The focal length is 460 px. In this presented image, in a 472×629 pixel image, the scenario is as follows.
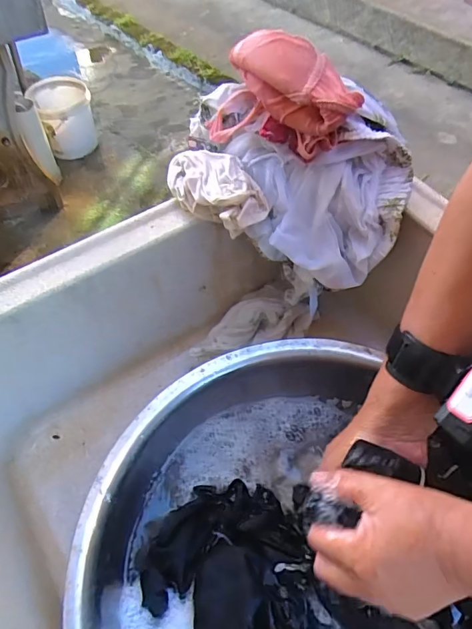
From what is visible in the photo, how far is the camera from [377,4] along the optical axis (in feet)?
7.462

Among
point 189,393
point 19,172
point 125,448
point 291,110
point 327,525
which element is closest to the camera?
point 327,525

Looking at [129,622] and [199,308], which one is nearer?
[129,622]

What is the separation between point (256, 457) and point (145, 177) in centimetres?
138.2

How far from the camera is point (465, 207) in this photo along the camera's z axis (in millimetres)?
299

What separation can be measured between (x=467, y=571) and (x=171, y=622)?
10.35 inches

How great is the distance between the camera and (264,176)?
449 millimetres

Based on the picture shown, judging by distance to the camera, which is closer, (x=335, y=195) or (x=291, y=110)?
(x=291, y=110)

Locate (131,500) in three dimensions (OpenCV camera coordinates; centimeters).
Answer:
(-10.7, 18.9, 46.4)

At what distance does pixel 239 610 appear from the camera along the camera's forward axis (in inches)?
15.34

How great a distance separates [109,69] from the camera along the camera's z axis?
94.49 inches

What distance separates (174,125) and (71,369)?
1.803 metres

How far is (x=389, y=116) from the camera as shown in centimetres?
43.3

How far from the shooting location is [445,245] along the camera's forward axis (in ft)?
1.020

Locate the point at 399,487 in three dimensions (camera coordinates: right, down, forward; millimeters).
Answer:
(108, 115, 303)

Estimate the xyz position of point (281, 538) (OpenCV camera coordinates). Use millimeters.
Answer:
(44, 216, 442)

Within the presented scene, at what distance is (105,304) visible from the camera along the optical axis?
475mm

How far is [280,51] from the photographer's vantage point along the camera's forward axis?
395mm

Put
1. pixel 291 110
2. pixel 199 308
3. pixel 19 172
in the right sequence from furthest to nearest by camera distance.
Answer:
1. pixel 19 172
2. pixel 199 308
3. pixel 291 110

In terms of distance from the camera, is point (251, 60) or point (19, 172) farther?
point (19, 172)

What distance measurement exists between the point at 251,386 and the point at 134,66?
2.440 metres

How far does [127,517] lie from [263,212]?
33.2 centimetres

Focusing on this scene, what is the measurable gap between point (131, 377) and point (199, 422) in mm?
116
